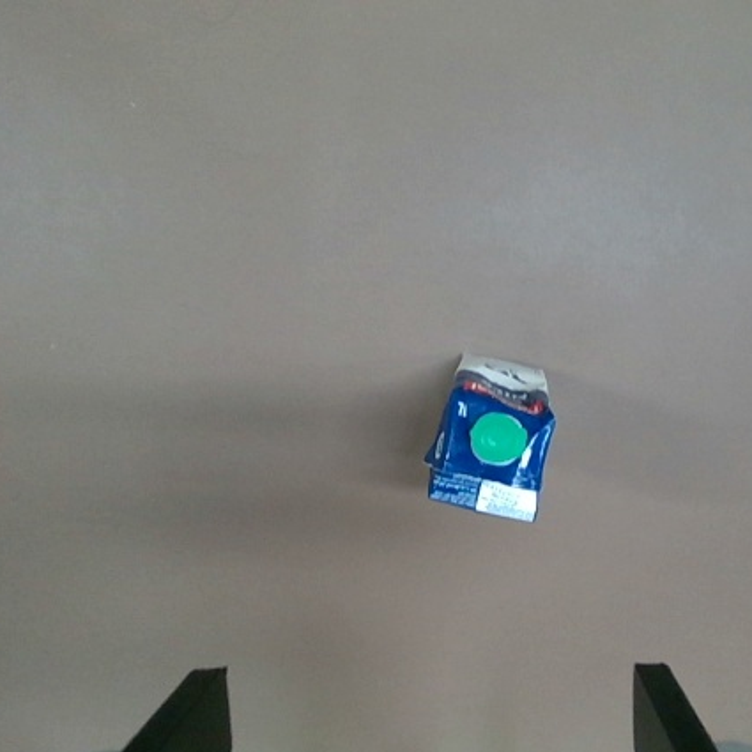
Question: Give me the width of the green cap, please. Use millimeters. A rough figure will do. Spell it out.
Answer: thirty-four millimetres

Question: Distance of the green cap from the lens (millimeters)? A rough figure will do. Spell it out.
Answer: four hundred thirty millimetres

